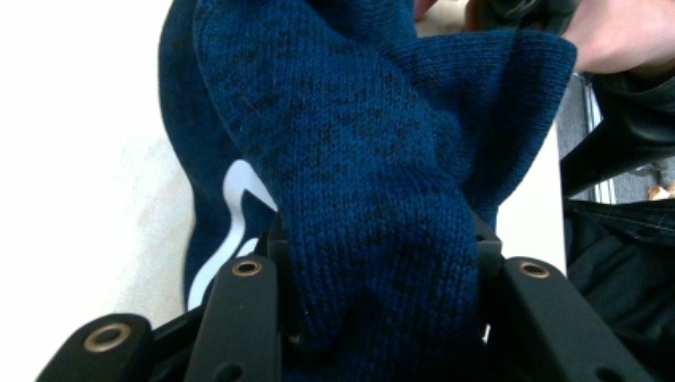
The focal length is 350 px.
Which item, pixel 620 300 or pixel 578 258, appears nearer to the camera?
pixel 620 300

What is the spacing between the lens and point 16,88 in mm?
172

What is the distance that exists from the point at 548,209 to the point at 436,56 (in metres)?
0.196

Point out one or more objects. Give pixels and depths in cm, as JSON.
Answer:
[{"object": "knit", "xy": [374, 183], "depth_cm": 7.7}]

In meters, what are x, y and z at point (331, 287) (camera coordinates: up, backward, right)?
(-0.020, -0.072, -0.001)

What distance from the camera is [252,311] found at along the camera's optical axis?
2.37 inches

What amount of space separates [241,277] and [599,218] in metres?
0.427

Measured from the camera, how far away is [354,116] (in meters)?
0.082

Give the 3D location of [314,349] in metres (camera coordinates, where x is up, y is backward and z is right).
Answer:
(-0.034, -0.075, -0.005)

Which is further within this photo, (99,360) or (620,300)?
(620,300)

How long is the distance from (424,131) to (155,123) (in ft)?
0.517

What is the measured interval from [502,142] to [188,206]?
0.483ft

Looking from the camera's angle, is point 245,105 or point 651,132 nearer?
point 245,105

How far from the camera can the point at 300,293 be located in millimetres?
73

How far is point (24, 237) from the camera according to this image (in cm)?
15.4

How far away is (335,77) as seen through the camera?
0.086m

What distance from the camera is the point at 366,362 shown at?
70mm

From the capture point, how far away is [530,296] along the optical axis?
6.3 centimetres
